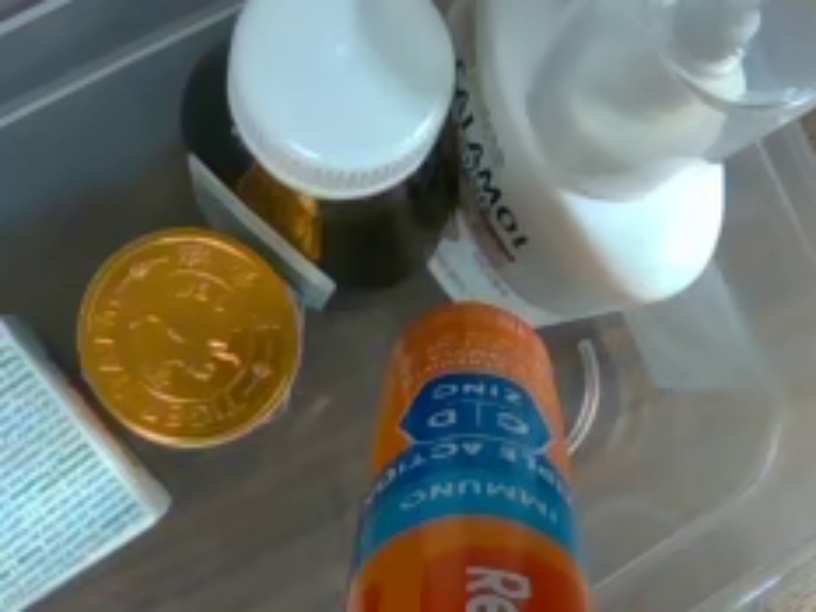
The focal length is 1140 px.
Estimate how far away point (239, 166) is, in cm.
18.8
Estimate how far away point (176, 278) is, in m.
0.20
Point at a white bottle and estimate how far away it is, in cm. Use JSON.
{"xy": [653, 47], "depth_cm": 13.7}
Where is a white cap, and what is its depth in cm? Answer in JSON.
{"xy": [341, 54], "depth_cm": 14.8}
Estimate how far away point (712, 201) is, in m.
0.18
